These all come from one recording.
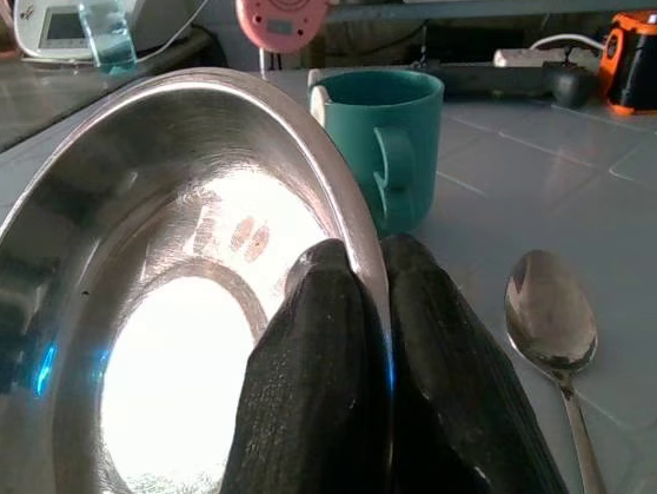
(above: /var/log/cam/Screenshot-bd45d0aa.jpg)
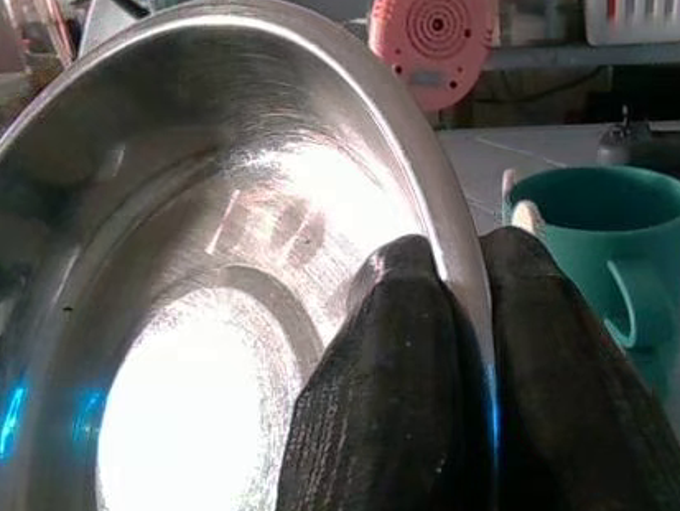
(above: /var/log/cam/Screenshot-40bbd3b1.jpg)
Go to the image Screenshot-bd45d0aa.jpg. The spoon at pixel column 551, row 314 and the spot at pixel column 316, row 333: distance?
approx. 196 mm
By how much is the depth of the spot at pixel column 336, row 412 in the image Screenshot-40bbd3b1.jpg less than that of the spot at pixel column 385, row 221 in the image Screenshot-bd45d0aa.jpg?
207 mm
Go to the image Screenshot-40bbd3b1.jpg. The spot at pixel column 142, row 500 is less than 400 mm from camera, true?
yes
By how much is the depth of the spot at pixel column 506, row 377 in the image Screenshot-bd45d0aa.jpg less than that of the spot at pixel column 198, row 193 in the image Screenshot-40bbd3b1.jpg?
106 mm
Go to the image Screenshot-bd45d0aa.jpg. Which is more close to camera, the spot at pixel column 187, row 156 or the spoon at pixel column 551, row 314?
the spot at pixel column 187, row 156
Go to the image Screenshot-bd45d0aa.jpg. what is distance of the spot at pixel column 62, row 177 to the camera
approx. 158 mm
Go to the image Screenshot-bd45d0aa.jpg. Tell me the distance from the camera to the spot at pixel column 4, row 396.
approx. 161 mm
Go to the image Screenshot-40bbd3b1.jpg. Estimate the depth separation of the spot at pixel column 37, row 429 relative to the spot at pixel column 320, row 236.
approx. 39 mm
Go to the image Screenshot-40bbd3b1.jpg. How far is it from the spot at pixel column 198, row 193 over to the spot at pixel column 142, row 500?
approx. 73 mm
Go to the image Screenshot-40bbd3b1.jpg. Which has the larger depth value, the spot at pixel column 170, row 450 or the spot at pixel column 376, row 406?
the spot at pixel column 170, row 450
